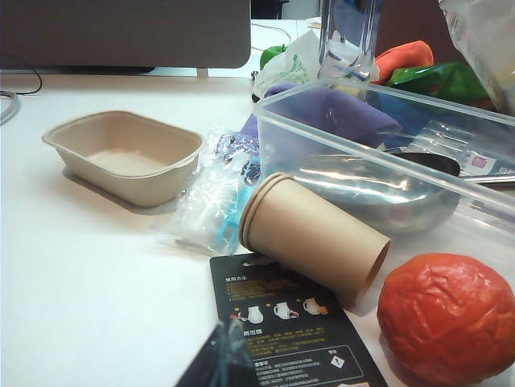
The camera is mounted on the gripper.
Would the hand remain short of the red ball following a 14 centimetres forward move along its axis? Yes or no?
no

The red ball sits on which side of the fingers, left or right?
right

